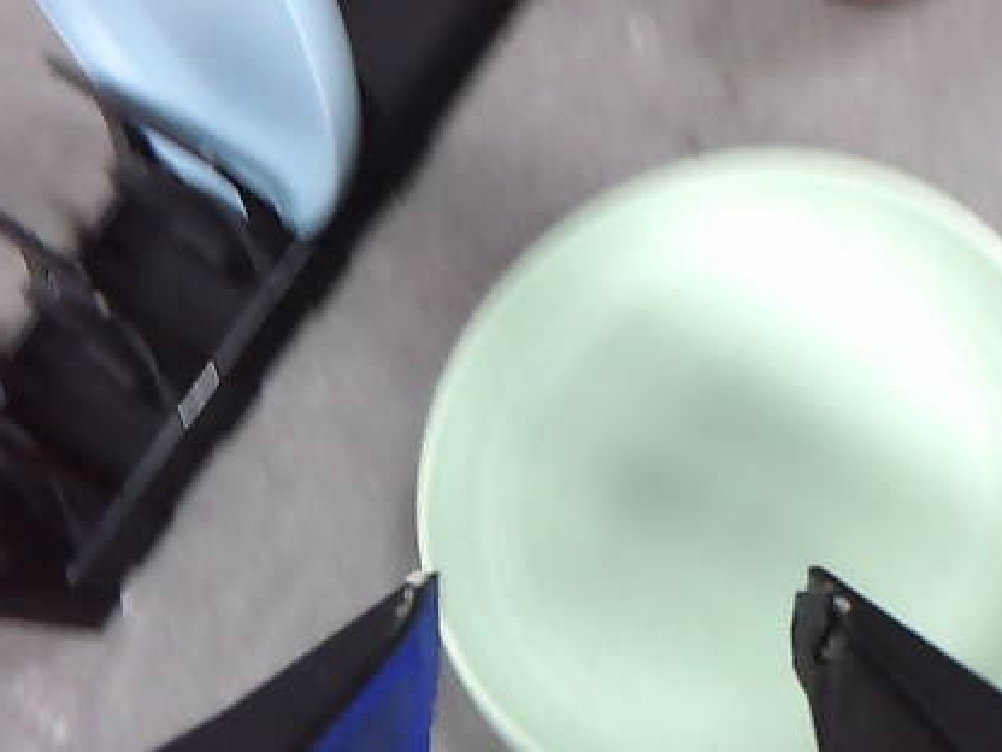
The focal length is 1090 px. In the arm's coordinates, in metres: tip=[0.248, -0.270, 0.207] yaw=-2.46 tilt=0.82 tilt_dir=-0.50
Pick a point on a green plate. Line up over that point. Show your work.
Green plate: pixel (771, 362)
Going straight down, the gripper lands at: (899, 735)
Error right in the picture ~ -0.027 m
Error up in the picture ~ 0.115 m
Picture right, in the arm's axes = (cos(yaw), sin(yaw)) = (cos(-2.46), sin(-2.46)) = (-0.777, -0.630)
Picture up, in the arm's axes = (-sin(yaw), cos(yaw)) = (0.630, -0.777)
Move = error right * picture right + error up * picture up = -0.027 * (-0.777, -0.630) + 0.115 * (0.630, -0.777) = (0.093, -0.072) m
Goal = tip + move = (0.248, -0.270) + (0.093, -0.072) = (0.341, -0.342) m
Distance to move = sqrt(0.093**2 + (-0.072)**2) = 0.118 m
Lined up to begin with (within 0.02 m)? 0.118 >= 0.02, so no
